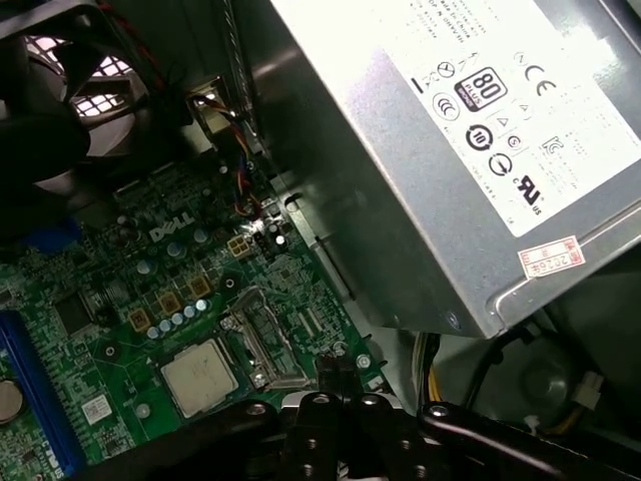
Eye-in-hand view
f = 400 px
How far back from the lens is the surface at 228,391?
21.4 cm
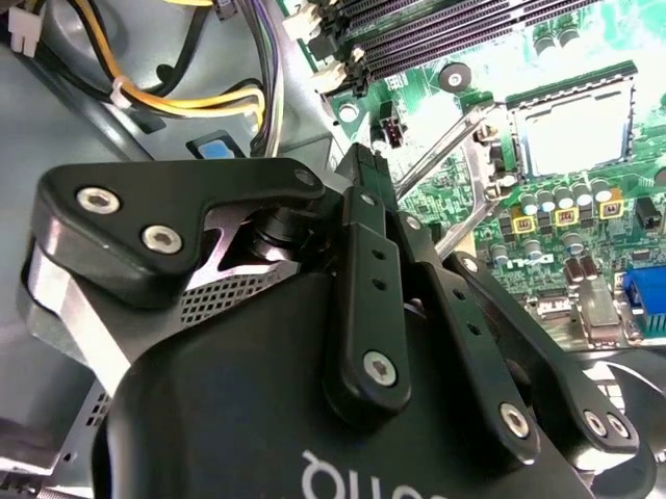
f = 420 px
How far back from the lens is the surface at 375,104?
16.9 cm
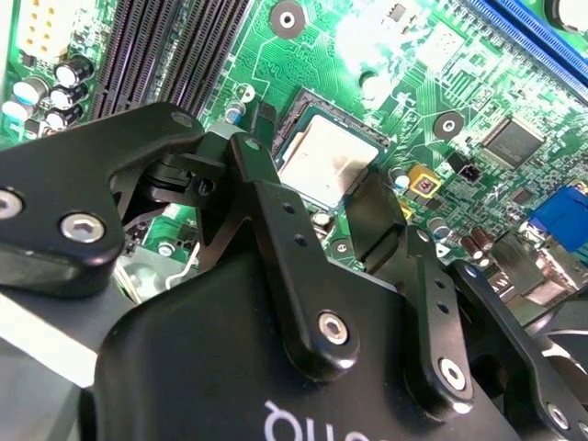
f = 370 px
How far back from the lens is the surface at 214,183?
10.9 cm
